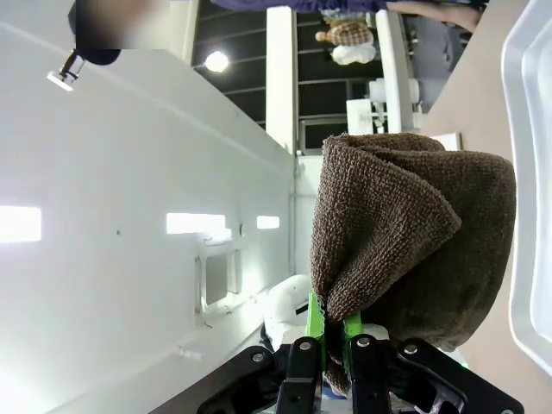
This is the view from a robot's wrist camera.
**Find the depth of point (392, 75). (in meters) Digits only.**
1.78

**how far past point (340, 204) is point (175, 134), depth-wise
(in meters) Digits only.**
2.47

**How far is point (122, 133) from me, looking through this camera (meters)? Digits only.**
1.98

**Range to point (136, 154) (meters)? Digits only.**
2.13

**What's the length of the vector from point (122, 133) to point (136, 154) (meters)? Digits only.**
0.21

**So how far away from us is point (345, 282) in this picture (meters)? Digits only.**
0.12

